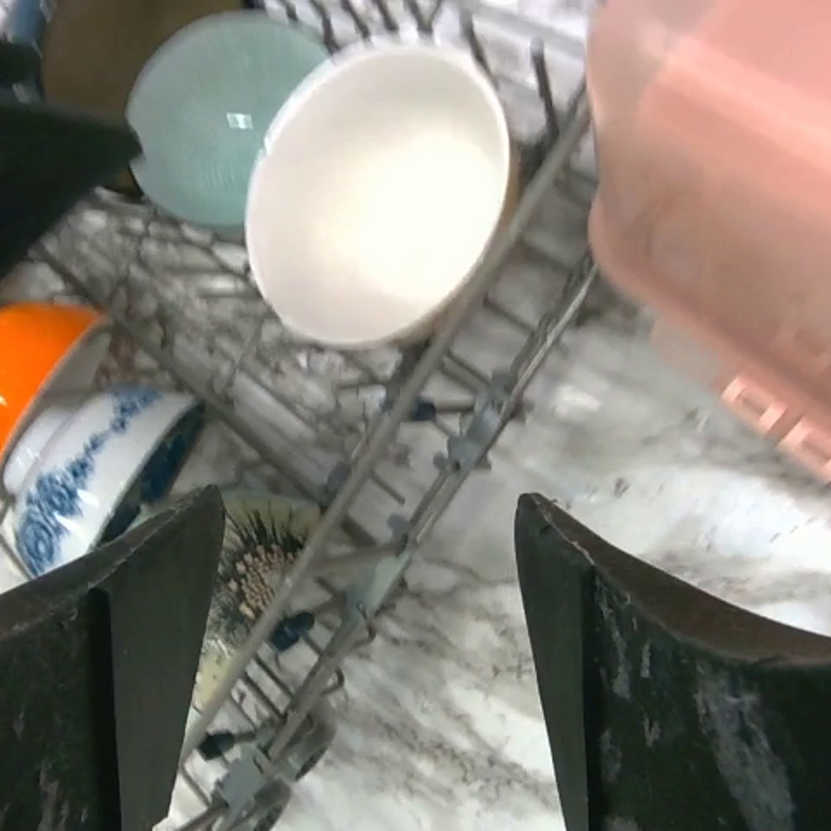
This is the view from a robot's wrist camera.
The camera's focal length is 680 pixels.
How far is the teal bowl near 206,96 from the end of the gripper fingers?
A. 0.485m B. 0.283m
B. 0.283m
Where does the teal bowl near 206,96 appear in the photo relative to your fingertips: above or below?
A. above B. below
A. above
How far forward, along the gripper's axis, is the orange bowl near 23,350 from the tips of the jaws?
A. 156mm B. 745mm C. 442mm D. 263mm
A. 156mm
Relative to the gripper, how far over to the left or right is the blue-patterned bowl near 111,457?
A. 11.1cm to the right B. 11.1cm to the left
B. 11.1cm to the left
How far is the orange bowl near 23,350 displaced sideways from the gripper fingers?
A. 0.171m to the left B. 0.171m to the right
A. 0.171m to the left
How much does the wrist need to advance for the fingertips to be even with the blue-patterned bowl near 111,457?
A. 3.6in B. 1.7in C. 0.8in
A. 3.6in
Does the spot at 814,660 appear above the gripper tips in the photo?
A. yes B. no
B. no
